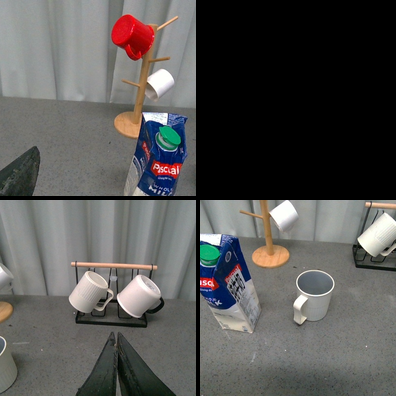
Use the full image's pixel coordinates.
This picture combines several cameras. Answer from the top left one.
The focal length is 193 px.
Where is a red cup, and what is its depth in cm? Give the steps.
Position in the image: (132, 29)
Endpoints: (117, 21), (149, 49)
Size in pixels = sqrt((149 - 117)^2 + (49 - 21)^2) = 43 px
Real size ≈ 9.3 cm
Depth = focal length * real size / size in pixels = 193 * 9.3 / 43 = 41.7 cm
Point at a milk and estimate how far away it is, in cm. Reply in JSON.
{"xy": [153, 169], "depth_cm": 25.1}
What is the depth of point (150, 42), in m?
0.419
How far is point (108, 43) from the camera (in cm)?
59.9
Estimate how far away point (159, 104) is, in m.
0.713
